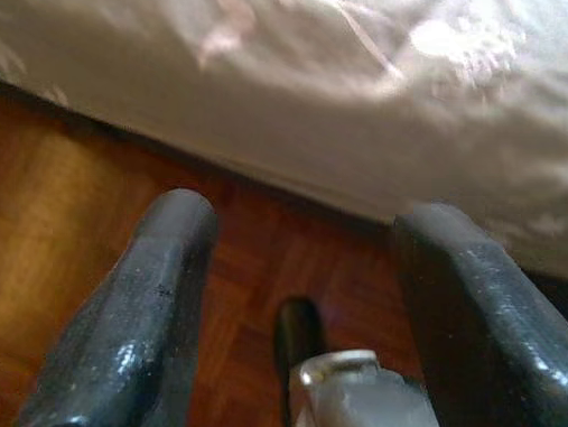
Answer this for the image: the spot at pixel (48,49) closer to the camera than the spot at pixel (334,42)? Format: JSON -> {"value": false}
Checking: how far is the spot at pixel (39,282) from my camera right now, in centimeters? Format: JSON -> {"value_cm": 68.2}
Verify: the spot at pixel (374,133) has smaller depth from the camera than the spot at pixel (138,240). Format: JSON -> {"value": false}
